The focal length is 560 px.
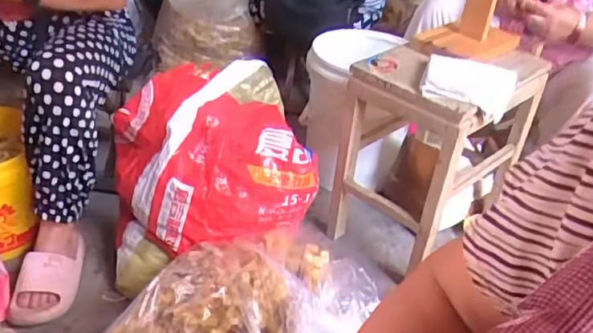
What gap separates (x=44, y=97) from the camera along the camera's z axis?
3.067ft

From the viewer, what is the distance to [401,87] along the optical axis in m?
1.01

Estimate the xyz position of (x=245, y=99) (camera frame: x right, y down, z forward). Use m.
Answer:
(-0.111, -0.147, 1.222)

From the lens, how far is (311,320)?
0.81 m

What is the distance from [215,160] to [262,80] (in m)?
0.27

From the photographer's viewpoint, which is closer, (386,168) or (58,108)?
(58,108)

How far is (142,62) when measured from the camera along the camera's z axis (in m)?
1.31

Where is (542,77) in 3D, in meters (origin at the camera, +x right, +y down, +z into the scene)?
(0.488, -0.177, 1.099)

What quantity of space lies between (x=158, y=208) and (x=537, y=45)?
91.0cm

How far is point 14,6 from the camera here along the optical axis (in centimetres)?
104.7

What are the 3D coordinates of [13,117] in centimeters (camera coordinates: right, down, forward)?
(-62.3, -10.8, 122.1)

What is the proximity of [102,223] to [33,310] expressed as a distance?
0.31 m

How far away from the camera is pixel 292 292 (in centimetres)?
87.4

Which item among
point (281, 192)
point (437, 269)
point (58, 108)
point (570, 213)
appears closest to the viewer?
point (570, 213)

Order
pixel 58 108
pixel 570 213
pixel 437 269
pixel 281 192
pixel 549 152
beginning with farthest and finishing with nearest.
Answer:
pixel 281 192, pixel 58 108, pixel 437 269, pixel 549 152, pixel 570 213

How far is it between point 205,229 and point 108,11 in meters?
0.50

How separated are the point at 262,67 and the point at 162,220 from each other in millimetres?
404

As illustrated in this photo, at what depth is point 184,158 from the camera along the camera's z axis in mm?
1046

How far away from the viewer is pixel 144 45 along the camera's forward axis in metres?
1.38

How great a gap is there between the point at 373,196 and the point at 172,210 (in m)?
0.41

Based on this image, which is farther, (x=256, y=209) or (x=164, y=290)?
(x=256, y=209)

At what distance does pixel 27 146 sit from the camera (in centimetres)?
99.9

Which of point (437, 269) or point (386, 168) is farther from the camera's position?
point (386, 168)
